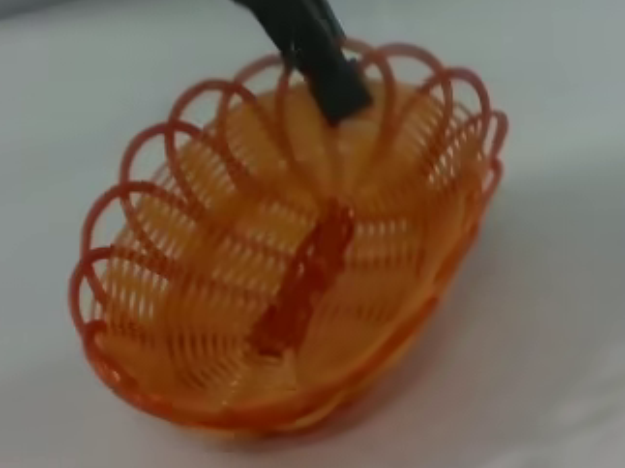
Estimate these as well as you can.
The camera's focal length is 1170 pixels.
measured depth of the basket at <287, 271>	42.6 centimetres
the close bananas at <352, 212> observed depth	close bananas not visible
